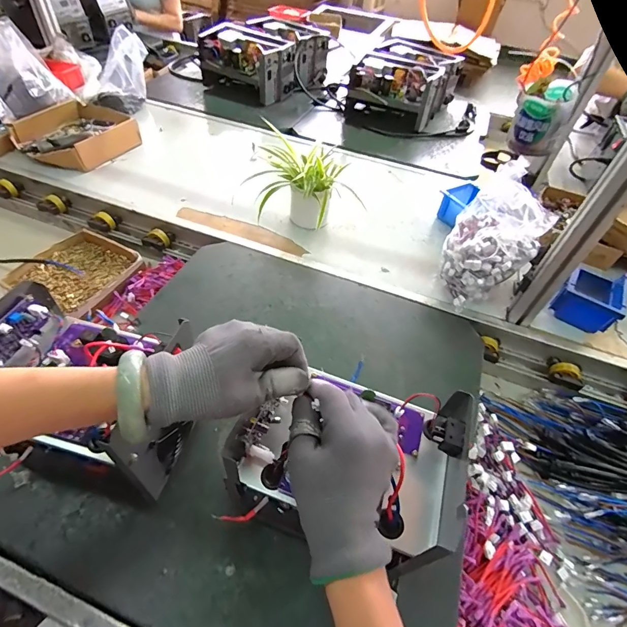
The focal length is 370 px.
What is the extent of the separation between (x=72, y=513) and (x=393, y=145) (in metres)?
1.219

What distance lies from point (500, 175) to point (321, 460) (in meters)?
0.656

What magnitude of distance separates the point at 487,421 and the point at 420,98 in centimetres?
105.7

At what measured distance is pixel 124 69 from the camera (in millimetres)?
1176

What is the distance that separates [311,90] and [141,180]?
816 mm

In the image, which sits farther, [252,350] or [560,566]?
[560,566]

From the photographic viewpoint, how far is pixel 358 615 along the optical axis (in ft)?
0.821

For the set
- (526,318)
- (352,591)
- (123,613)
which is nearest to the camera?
(352,591)

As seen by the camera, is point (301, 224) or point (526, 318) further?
point (301, 224)

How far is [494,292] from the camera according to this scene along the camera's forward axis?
0.757m

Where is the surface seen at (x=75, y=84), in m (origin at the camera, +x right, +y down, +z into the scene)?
(-0.759, -0.732, 1.196)

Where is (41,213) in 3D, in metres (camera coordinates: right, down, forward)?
(-0.670, -0.248, 0.925)

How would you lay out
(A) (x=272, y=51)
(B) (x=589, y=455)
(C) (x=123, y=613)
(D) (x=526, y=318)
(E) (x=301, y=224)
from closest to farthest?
(C) (x=123, y=613) < (B) (x=589, y=455) < (D) (x=526, y=318) < (E) (x=301, y=224) < (A) (x=272, y=51)

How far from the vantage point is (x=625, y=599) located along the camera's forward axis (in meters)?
0.507

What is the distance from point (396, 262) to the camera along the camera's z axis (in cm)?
81.7

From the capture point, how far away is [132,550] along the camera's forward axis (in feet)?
1.449

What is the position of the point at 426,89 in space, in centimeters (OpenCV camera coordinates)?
(34.6, -68.8, 115.3)

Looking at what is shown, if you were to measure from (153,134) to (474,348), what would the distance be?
1212 mm

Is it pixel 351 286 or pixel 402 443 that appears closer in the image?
pixel 402 443

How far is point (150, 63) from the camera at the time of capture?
5.303 ft

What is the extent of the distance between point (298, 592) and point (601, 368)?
66.9 centimetres

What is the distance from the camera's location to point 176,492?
479 mm

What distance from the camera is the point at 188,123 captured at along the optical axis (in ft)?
4.209
